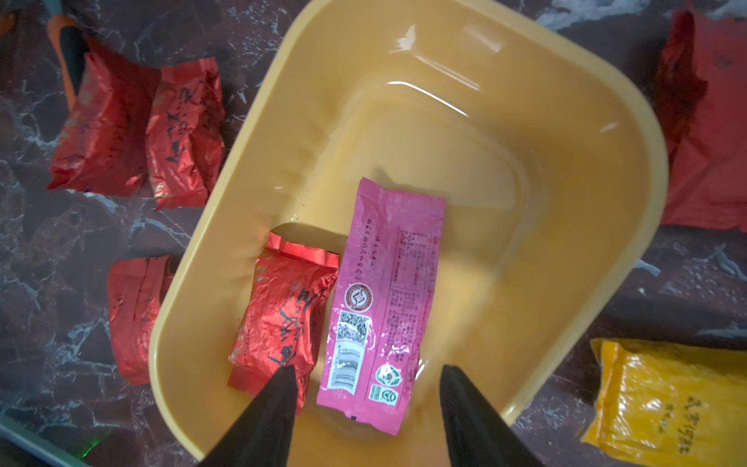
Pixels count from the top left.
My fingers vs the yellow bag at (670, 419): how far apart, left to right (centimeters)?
14.3 cm right
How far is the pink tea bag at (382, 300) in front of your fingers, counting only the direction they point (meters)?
about 0.049 m
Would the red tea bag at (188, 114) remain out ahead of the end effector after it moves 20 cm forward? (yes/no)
no
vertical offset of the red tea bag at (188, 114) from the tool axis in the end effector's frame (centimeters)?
7.4 cm up
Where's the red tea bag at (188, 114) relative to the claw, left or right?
left
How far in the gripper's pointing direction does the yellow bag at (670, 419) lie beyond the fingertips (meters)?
about 0.012 m
